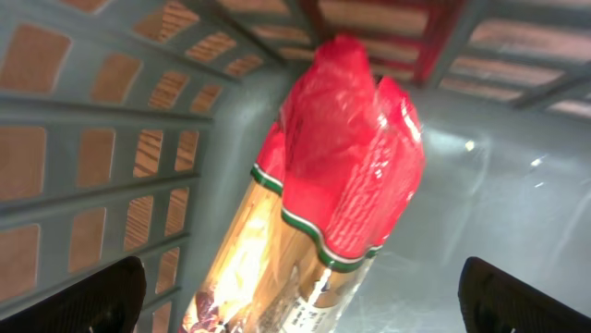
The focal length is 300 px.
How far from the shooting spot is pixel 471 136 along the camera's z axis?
0.129 meters

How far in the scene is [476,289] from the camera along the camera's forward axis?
8.3 cm

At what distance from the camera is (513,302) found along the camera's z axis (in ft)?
0.233

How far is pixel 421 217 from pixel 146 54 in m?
0.134

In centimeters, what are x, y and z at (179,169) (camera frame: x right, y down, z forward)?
(-6.0, 0.1, 15.4)

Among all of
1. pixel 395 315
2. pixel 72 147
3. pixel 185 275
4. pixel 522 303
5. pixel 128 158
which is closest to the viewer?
pixel 522 303

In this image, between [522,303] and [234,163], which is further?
[234,163]

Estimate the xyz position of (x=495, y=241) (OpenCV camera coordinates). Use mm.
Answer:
(90, 33, 134)

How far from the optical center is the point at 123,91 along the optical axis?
4.16 inches

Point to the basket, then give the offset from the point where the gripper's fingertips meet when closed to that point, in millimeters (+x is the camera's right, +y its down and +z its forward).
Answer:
[102, 120], offset (-70, -51, 13)

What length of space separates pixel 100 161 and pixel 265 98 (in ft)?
0.259

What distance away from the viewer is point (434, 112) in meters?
0.129

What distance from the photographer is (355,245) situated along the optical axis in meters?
0.109

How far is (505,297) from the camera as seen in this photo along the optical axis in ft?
0.241

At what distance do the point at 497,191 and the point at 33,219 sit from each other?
18.0 cm

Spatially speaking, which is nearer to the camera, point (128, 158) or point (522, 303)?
point (522, 303)

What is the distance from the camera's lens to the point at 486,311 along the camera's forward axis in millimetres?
78

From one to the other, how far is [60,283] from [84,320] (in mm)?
68
